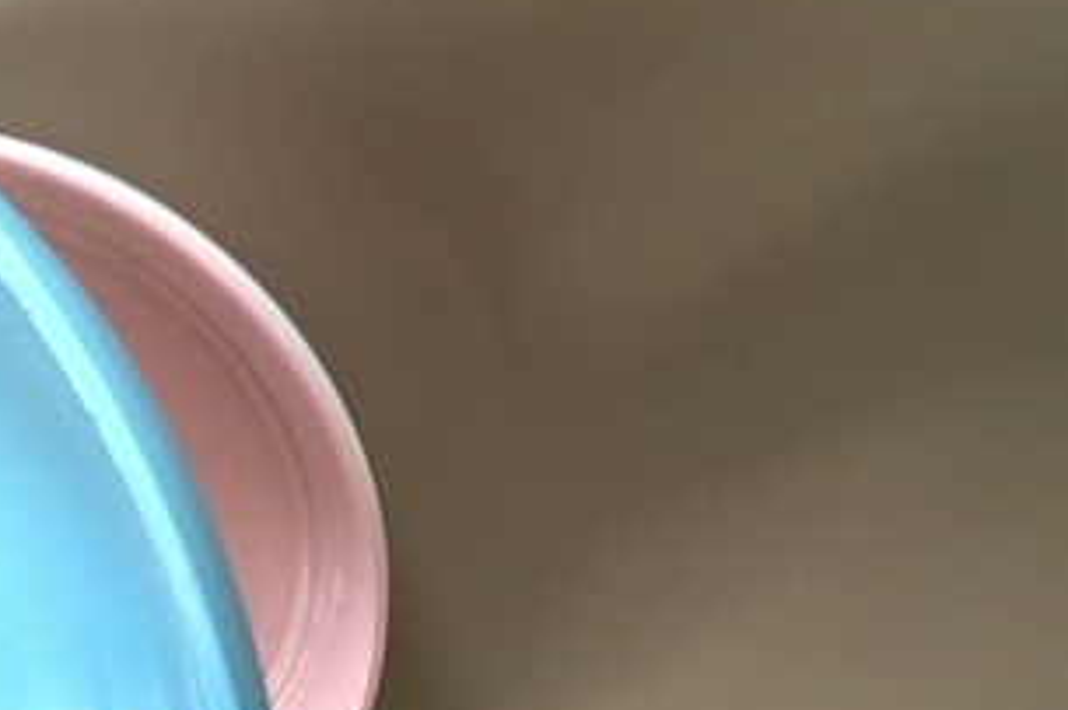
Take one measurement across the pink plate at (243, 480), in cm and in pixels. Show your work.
Real size ≈ 13.1 cm
Opposite edges: (82, 163), (369, 708)
Size in pixels = sqrt((369 - 82)^2 + (708 - 163)^2) = 616 px
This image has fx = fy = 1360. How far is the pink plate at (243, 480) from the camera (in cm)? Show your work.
Distance from the camera = focal length * real size / size in pixels = 1360 * 13.1 / 616 = 28.9 cm
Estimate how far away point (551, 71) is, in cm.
28.0
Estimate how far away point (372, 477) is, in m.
0.311
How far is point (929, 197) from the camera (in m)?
0.281
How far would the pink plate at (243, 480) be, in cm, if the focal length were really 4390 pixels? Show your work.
Distance from the camera = focal length * real size / size in pixels = 4390 * 13.1 / 616 = 93.4 cm
